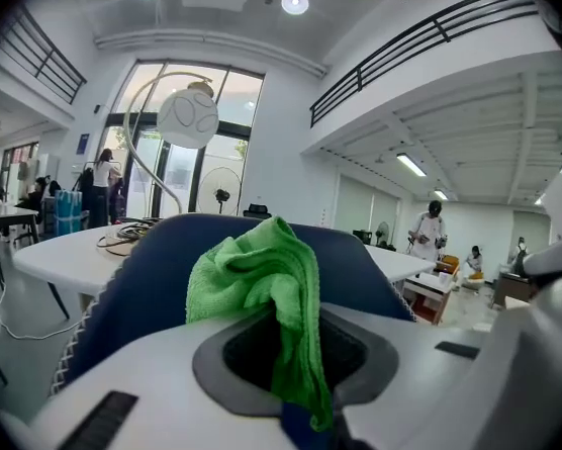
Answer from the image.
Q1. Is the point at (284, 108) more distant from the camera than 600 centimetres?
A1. nope

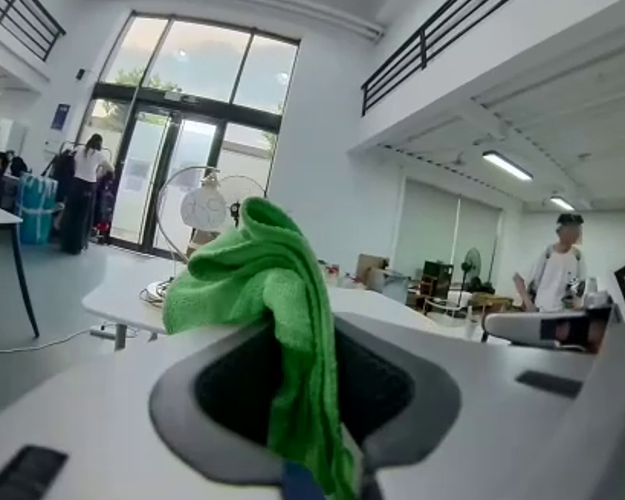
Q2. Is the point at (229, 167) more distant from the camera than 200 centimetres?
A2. yep

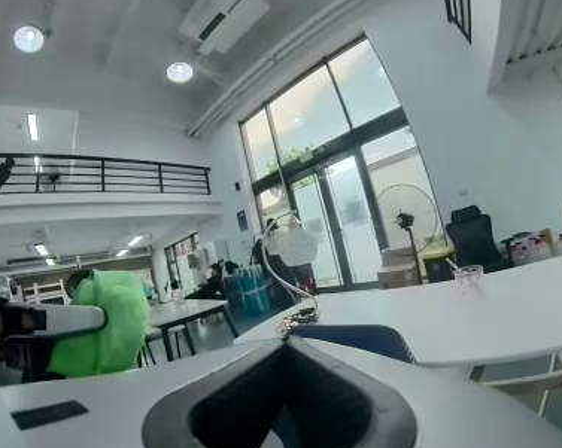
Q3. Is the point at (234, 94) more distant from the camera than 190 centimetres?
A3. yep

